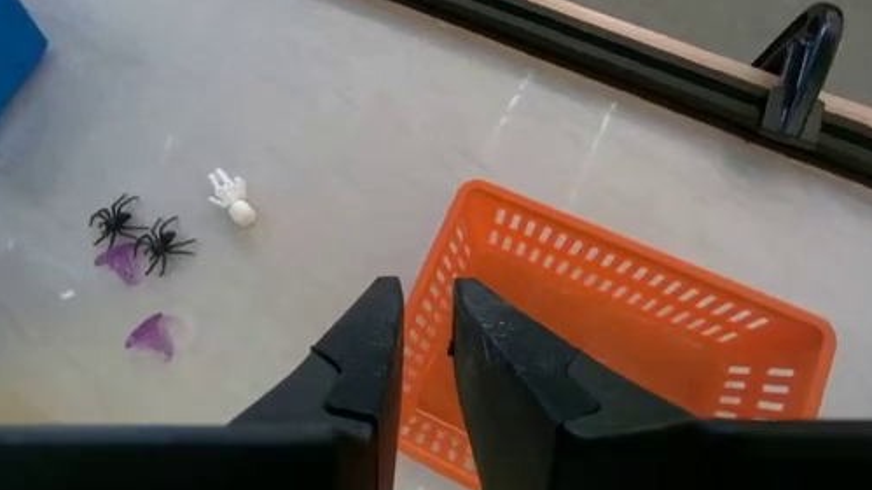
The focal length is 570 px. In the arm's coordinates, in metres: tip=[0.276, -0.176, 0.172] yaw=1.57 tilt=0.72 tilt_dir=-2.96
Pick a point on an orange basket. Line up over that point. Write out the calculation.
Orange basket: at (615, 331)
Where the gripper would land: (463, 375)
Gap right in the picture ≈ 0.073 m
Gap up in the picture ≈ 0.019 m
Picture right, in the arm's axes = (cos(yaw), sin(yaw)) = (cos(1.57), sin(1.57)) = (0.001, 1.000)
Picture up, in the arm's axes = (-sin(yaw), cos(yaw)) = (-1.000, 0.001)
Move = gap right * picture right + gap up * picture up = 0.073 * (0.001, 1.000) + 0.019 * (-1.000, 0.001) = (-0.019, 0.073) m
Goal = tip + move = (0.276, -0.176) + (-0.019, 0.073) = (0.257, -0.103) m
Distance to move = sqrt((-0.019)^2 + 0.073^2) = 0.075 m
Lined up to begin with (within 0.02 m)? 0.075 >= 0.02, so no
